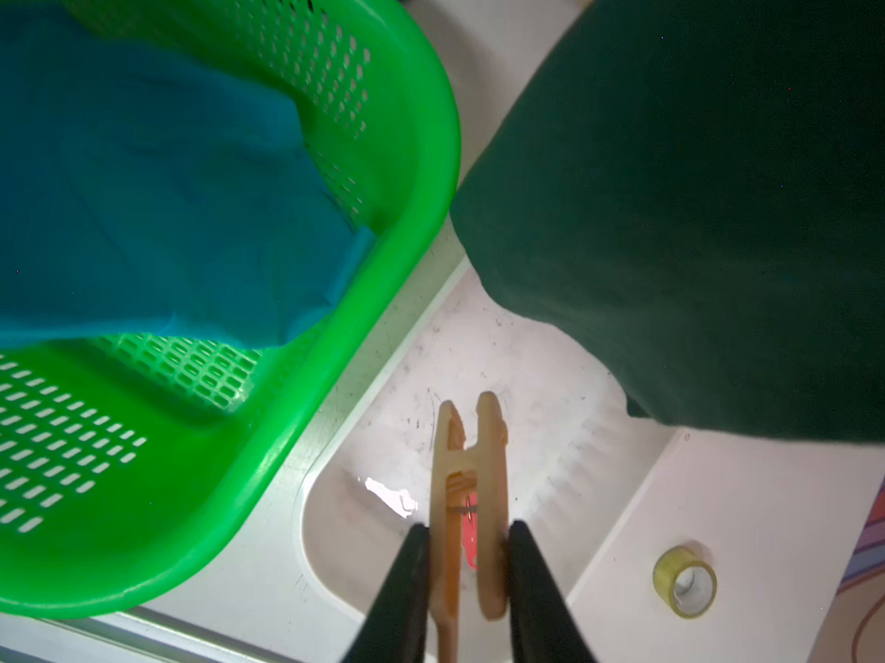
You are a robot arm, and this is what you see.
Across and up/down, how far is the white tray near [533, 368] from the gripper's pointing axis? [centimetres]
right: 4.3 / down: 5.7
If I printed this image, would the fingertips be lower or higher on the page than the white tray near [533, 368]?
lower
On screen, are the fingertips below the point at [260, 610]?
no
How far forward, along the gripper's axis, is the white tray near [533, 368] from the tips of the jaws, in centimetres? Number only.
17.1
